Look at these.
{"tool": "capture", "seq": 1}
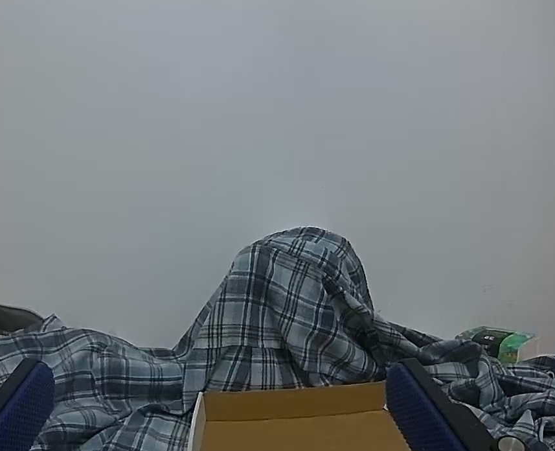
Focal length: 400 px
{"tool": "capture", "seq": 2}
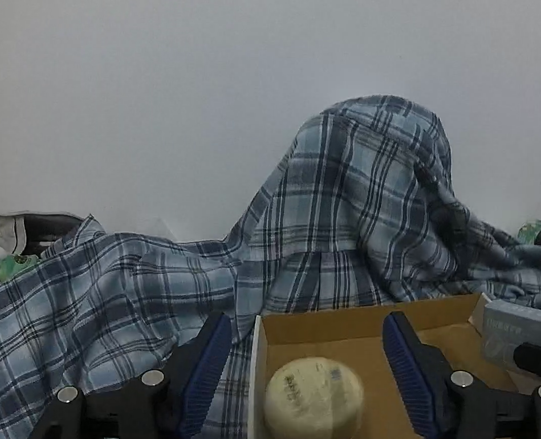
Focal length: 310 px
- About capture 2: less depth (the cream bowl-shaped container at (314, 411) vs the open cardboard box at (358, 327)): The cream bowl-shaped container.
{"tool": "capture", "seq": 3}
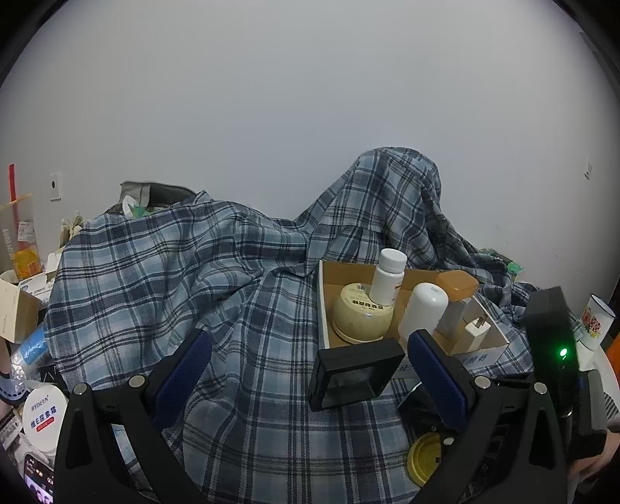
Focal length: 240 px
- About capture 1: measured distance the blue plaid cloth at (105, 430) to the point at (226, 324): 18.6 cm.
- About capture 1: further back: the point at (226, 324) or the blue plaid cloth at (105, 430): The point at (226, 324).
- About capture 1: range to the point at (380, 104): 68.3 cm.
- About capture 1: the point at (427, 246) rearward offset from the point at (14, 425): 62.6 cm.
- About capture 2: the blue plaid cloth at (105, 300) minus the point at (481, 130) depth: -14.0 cm.
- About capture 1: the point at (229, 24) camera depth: 63.6 cm.
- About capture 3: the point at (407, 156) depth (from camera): 35.1 cm.
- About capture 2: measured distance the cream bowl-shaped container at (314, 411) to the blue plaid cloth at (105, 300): 21.7 cm.
